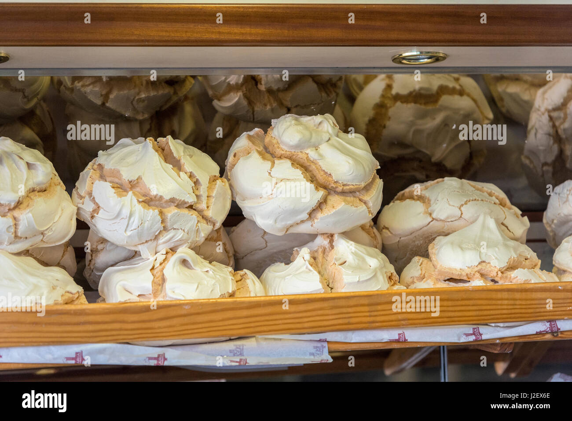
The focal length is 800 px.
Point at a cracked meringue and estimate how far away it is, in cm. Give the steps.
Location: (175, 278)
Opposite edges: (101, 278), (259, 281)
Span in the image = √((259 − 101)² + (281 − 278)²) = 158 px
True span ≈ 12.2 cm
Distance = focal length × true span / span in the image = 800 × 12.2 / 158 = 61.8 cm
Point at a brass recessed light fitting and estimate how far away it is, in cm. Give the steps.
Location: (419, 57)
Opposite edges: (391, 59), (446, 56)
Span in the image = √((446 − 391)² + (59 − 56)²) = 55 px
True span ≈ 4.4 cm
Distance = focal length × true span / span in the image = 800 × 4.4 / 55 = 64.0 cm
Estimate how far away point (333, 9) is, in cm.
60.3
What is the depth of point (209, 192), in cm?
64.3
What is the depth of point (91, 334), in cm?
58.0
